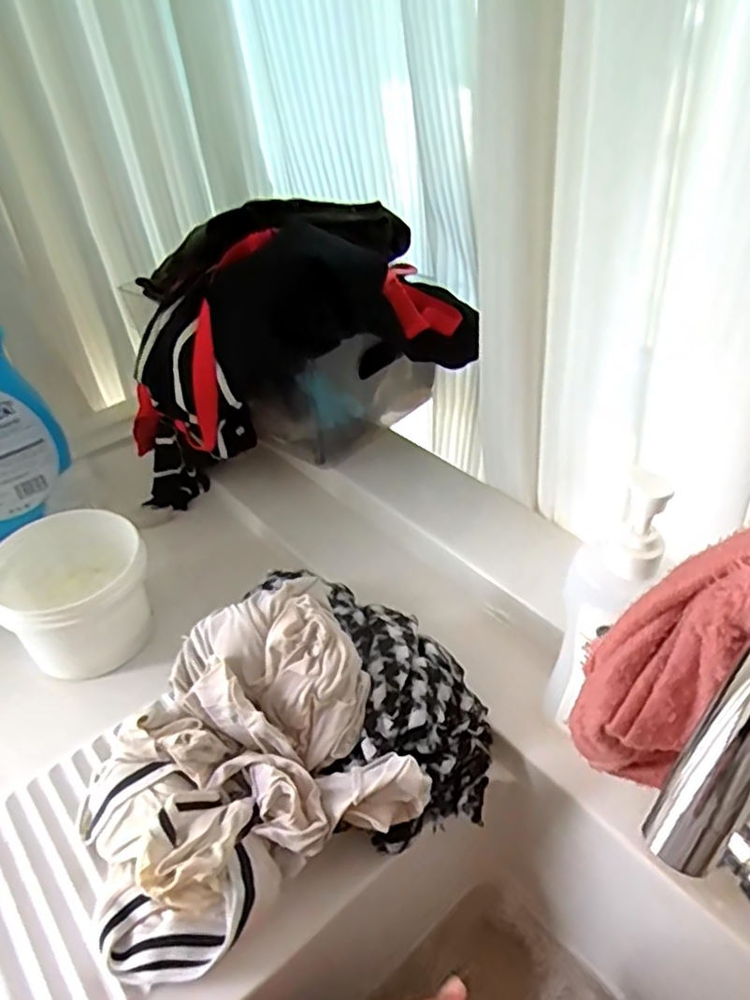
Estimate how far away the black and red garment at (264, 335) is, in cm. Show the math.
Opposite edges: (146, 502), (480, 332)
Actual size ≈ 37.3 cm
Apparent size = sqrt((480 - 146)^2 + (502 - 332)^2) = 375 px
Focal length ≈ 660 px
Distance = focal length * actual size / apparent size = 660 * 37.3 / 375 = 65.6 cm
